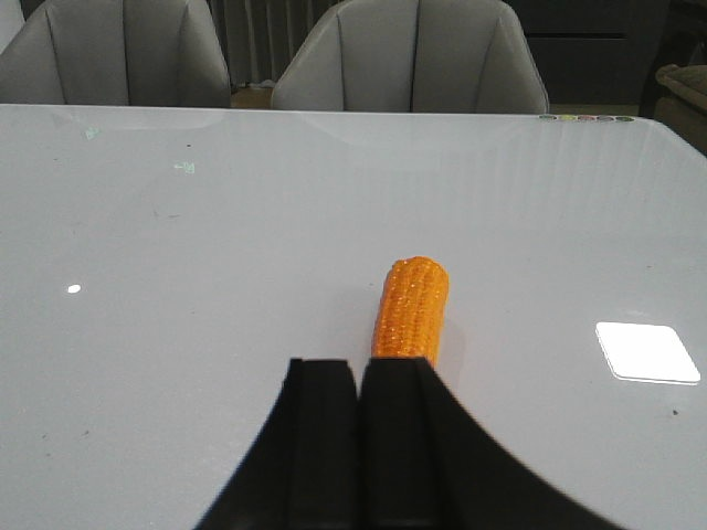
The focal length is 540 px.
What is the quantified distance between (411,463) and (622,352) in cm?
33.7

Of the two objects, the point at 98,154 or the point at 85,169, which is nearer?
the point at 85,169

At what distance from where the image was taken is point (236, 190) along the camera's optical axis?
60.9cm

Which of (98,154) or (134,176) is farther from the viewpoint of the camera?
(98,154)

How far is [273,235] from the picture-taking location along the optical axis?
20.39 inches

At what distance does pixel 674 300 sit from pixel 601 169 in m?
0.276

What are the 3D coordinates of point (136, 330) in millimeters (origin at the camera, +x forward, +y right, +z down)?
(395, -154, 57)

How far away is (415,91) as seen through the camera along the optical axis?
1.002 m

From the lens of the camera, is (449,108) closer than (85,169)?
No

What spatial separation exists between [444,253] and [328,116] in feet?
1.437

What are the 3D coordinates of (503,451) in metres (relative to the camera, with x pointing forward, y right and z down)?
(0.081, 0.023, 0.030)

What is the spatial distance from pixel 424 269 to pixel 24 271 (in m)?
0.340

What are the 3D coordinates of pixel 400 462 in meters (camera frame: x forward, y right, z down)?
(0.085, 0.008, 0.033)

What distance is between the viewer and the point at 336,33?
38.36 inches

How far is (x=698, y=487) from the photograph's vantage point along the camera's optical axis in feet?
0.923

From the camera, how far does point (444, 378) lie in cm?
35.1

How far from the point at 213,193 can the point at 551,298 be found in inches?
14.55

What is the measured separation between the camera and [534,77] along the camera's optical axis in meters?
0.911

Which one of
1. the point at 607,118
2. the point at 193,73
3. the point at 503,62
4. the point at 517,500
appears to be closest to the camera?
the point at 517,500

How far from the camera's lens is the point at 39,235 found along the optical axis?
20.52 inches

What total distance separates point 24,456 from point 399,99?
2.794 ft

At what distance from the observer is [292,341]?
15.04 inches

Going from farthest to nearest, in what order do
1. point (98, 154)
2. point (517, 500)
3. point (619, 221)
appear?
1. point (98, 154)
2. point (619, 221)
3. point (517, 500)
